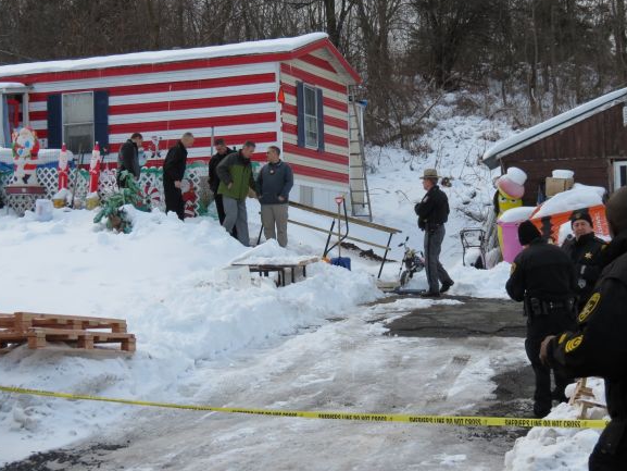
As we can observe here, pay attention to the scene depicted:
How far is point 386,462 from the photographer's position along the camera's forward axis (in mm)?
5703

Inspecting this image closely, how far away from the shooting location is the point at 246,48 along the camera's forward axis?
20.0 meters

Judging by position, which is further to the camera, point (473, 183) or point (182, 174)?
point (473, 183)

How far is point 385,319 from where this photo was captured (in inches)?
454

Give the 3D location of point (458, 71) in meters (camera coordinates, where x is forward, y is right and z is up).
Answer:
(37.69, 5.99, 6.80)

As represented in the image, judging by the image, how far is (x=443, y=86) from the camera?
3681 cm

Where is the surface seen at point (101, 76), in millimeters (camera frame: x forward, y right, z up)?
(20992, -4900, 3668)

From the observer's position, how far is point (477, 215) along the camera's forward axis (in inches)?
1081

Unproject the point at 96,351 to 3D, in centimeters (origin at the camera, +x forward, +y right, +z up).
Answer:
(795, -191, -102)

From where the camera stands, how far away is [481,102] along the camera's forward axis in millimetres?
36062

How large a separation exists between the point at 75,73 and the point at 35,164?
13.6 ft

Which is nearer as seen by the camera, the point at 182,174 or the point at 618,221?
the point at 618,221

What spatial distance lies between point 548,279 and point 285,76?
14.1 m

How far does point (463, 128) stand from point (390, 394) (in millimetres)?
27256

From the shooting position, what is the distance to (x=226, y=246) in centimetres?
1427

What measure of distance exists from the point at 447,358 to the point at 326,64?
1508cm

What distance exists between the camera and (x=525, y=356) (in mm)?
9006

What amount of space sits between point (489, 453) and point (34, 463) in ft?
9.91

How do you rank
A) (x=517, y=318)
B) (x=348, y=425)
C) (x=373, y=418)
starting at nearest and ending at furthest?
(x=373, y=418) < (x=348, y=425) < (x=517, y=318)

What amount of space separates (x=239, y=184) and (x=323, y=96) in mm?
8550

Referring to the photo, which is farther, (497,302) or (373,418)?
(497,302)

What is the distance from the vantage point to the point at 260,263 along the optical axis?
490 inches

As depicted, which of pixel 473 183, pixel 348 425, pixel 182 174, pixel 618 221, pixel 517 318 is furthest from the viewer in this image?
pixel 473 183
